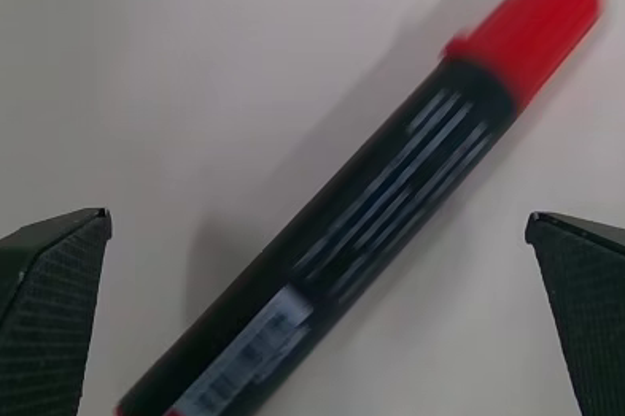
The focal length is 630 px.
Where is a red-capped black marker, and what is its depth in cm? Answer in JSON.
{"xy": [352, 216], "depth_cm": 11.5}
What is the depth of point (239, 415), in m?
0.111
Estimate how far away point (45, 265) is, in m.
0.074
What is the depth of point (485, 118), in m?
0.118
